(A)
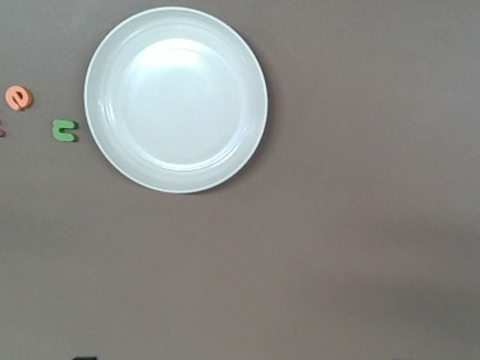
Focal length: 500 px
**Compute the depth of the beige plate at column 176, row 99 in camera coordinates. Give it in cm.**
56

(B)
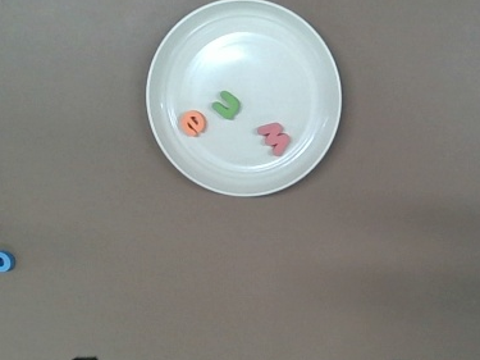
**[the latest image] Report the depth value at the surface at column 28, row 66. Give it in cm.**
55

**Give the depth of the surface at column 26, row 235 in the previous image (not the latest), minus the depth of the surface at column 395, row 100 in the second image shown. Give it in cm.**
10

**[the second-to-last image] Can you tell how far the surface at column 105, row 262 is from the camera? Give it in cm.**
61

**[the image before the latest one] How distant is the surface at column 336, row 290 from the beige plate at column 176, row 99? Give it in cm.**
29

